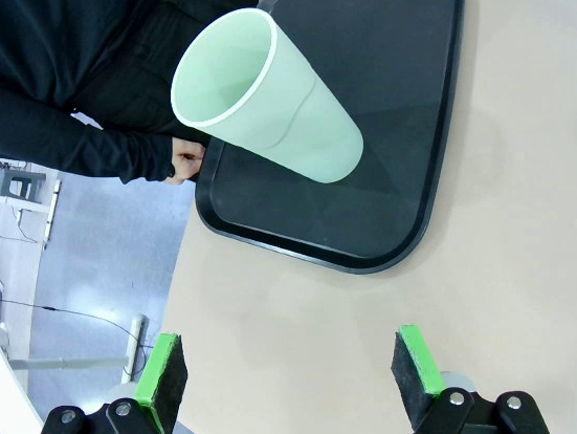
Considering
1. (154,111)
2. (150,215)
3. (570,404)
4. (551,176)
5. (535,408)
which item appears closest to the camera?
(535,408)

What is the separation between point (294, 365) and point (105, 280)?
1.972 m

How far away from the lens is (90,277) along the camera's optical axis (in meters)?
2.069

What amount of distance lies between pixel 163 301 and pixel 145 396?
66.39 inches

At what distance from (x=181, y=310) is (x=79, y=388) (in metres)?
2.212

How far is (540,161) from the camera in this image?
0.813 feet

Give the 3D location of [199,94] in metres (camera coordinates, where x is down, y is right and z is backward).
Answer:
(-0.088, -0.064, -0.259)

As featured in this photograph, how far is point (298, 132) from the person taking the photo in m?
0.254

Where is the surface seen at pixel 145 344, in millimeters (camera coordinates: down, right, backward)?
(617, -704, -1692)

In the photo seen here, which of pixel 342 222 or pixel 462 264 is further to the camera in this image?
pixel 342 222

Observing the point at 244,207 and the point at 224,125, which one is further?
the point at 244,207

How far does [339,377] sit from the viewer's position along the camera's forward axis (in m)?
0.300

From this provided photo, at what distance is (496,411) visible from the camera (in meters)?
0.081

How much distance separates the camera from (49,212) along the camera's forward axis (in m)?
2.552

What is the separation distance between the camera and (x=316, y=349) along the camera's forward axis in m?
0.318

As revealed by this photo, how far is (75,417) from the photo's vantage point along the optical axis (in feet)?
0.301

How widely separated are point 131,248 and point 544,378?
1957 millimetres

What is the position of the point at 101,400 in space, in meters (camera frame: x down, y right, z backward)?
(1.056, -1.095, -1.833)

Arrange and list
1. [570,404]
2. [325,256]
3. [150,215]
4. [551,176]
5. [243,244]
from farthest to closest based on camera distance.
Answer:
[150,215], [243,244], [325,256], [551,176], [570,404]

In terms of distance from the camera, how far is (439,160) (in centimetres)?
28.6

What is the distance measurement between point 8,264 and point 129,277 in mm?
2297

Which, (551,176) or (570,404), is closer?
(570,404)

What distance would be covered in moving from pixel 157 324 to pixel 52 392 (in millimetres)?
1462
